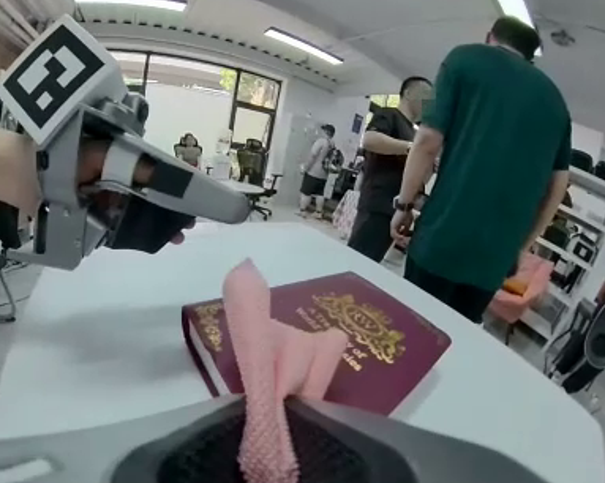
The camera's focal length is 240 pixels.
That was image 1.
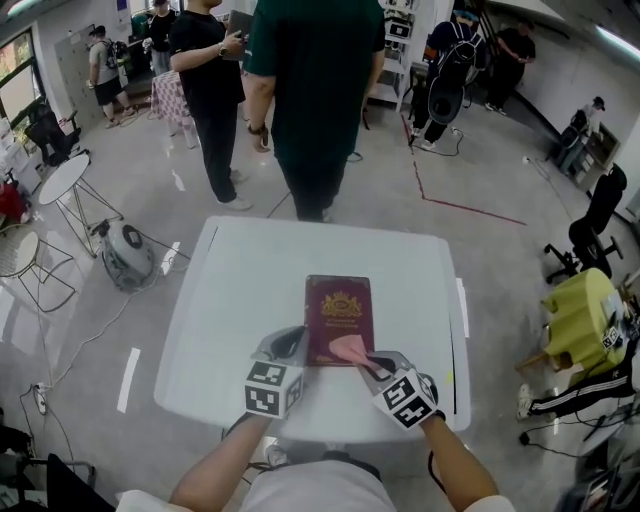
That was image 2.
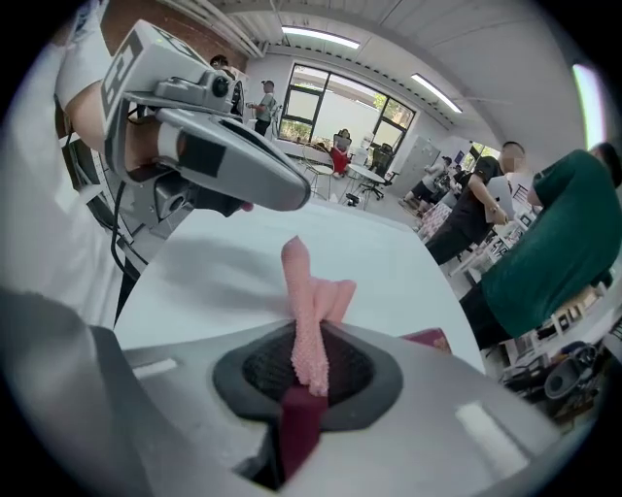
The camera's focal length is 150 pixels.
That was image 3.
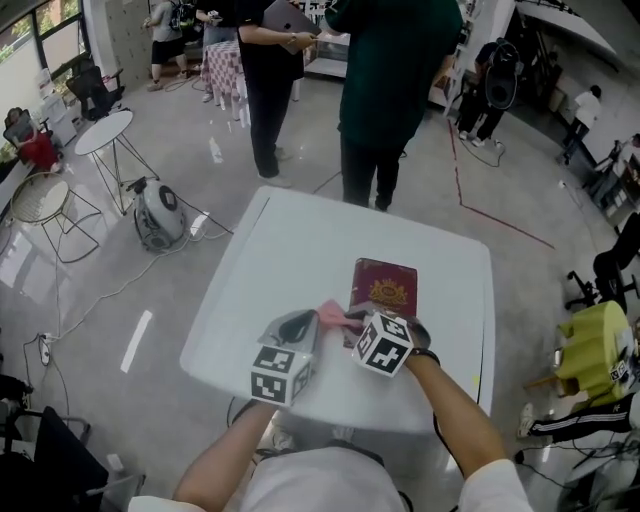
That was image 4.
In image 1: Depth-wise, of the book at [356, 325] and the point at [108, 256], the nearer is the book at [356, 325].
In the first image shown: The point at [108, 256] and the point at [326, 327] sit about 35.0 cm from each other.
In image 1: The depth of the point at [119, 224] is 15.8 cm.
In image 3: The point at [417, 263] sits 33.1 cm from the camera.
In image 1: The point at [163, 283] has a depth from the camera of 29.0 cm.
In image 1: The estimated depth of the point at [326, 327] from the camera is 20.3 cm.
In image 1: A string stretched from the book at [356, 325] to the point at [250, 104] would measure 539.5 cm.
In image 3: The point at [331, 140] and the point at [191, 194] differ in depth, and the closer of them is the point at [191, 194].
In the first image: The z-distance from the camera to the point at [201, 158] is 410.7 cm.
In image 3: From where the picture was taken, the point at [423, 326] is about 20.8 cm away.
